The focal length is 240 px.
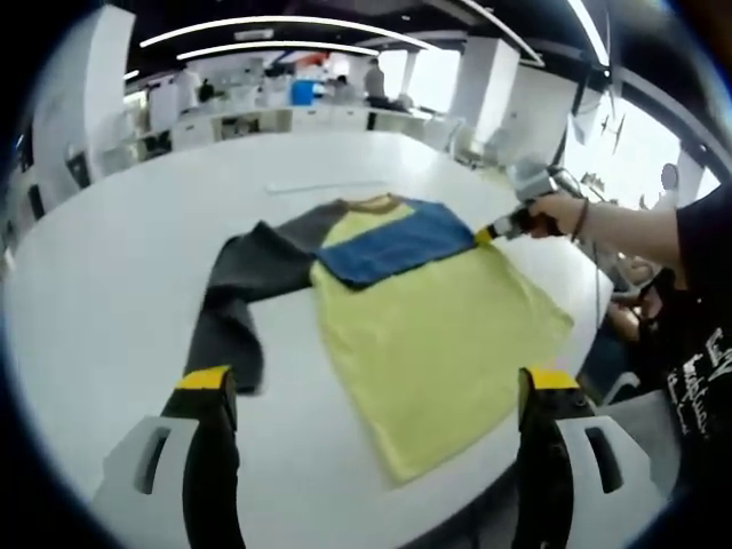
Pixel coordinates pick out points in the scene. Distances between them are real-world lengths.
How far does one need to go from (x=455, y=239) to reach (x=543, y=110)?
4716 mm

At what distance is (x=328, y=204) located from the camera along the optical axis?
1.421 feet

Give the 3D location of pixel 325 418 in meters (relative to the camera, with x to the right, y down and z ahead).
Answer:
(-0.043, 0.130, 0.179)

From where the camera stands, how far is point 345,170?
59.6 centimetres

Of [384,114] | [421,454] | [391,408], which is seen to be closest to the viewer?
[421,454]

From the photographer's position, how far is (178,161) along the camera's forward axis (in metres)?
0.571

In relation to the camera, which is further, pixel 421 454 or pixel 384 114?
pixel 384 114

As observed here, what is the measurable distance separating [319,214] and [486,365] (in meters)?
0.344

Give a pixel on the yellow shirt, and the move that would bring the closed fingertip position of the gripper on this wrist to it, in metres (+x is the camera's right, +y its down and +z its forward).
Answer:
[429,343], offset (0.062, 0.032, 0.128)

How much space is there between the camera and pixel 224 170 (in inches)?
20.61

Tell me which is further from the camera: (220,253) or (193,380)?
(220,253)

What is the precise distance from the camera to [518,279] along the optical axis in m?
0.362

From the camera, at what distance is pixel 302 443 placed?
15.7cm

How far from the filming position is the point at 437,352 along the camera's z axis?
0.246 metres

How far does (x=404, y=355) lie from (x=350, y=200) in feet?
1.091

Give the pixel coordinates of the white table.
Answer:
[103, 286]

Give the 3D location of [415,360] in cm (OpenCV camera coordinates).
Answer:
(4.2, 9.5, 23.5)

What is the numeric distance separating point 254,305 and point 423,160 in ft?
2.491

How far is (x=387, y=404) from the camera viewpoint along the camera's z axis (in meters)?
0.196
